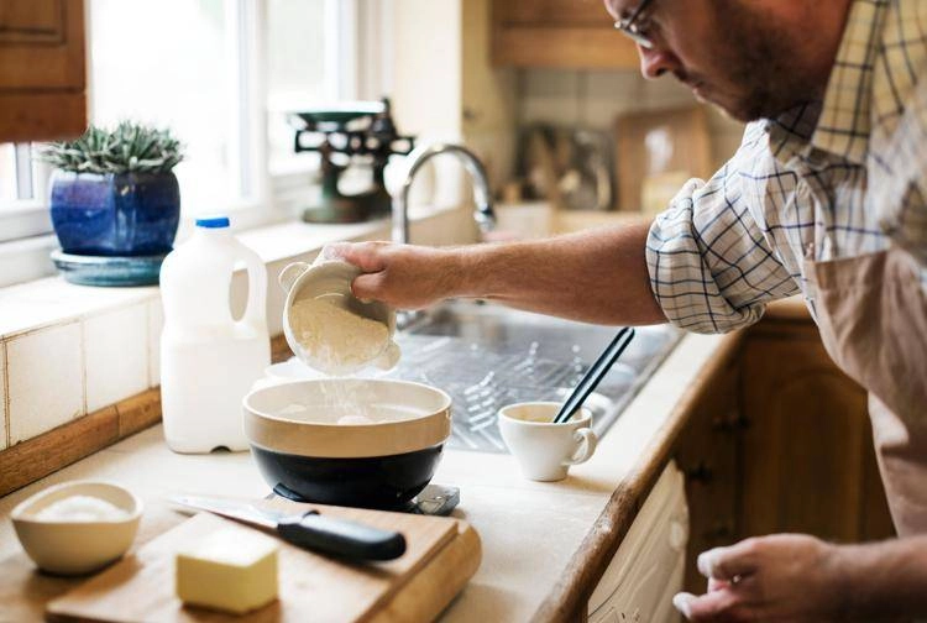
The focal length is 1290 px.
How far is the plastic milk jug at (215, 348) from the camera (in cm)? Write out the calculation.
Opposite edges: (212, 217), (212, 452)
True size across the line of sight ≈ 30.6 cm
Apparent size = 452 − 217 = 235 px
Depth = focal length × true size / apparent size = 1290 × 30.6 / 235 = 168.0 cm
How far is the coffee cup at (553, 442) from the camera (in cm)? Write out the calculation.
Opposite edges: (501, 437), (596, 437)
True size across the line of sight ≈ 12.0 cm
Apparent size = 596 − 501 = 95 px
Depth = focal length × true size / apparent size = 1290 × 12.0 / 95 = 162.9 cm
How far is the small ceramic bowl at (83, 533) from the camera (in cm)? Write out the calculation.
Opposite edges: (9, 519), (141, 519)
True size across the line of sight ≈ 12.2 cm
Apparent size = 141 − 9 = 132 px
Depth = focal length × true size / apparent size = 1290 × 12.2 / 132 = 119.2 cm
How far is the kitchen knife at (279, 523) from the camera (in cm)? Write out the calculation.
Opposite edges: (173, 497), (403, 555)
True size across the line of sight ≈ 22.6 cm
Apparent size = √((403 − 173)² + (555 − 497)²) = 237 px
Depth = focal length × true size / apparent size = 1290 × 22.6 / 237 = 123.0 cm
